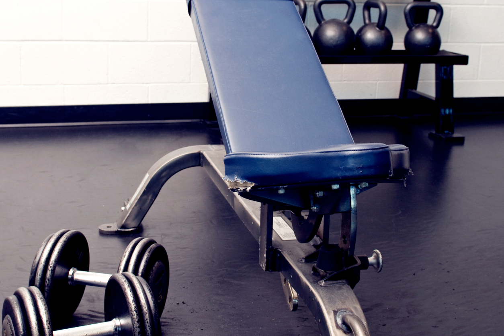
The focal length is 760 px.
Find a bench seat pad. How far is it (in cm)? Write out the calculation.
Position in the image: (319, 164)
Edge pixels: (225, 170), (408, 159)
Size in pixels = √((408 - 225)² + (170 - 159)²) = 183 px
True size ≈ 34.6 cm
Distance = focal length × true size / size in pixels = 760 × 34.6 / 183 = 143.7 cm
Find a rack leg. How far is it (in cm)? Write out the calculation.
Position in the image: (445, 105)
Edge pixels: (443, 65), (446, 140)
Size in pixels = √((446 - 443)² + (140 - 65)²) = 75 px
True size ≈ 34.0 cm
Distance = focal length × true size / size in pixels = 760 × 34.0 / 75 = 344.5 cm
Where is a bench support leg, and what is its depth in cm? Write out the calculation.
Position in the image: (153, 188)
Edge pixels: (109, 233), (208, 144)
Size in pixels = √((208 - 109)² + (233 - 144)²) = 133 px
True size ≈ 37.6 cm
Distance = focal length × true size / size in pixels = 760 × 37.6 / 133 = 214.9 cm
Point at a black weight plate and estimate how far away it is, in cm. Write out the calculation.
Position in the image: (59, 272)
Edge pixels: (55, 326), (74, 230)
Size in pixels = √((74 - 55)² + (326 - 230)²) = 98 px
True size ≈ 21.6 cm
Distance = focal length × true size / size in pixels = 760 × 21.6 / 98 = 167.5 cm
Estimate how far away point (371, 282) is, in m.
1.919
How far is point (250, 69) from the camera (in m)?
1.926
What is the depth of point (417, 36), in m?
3.328
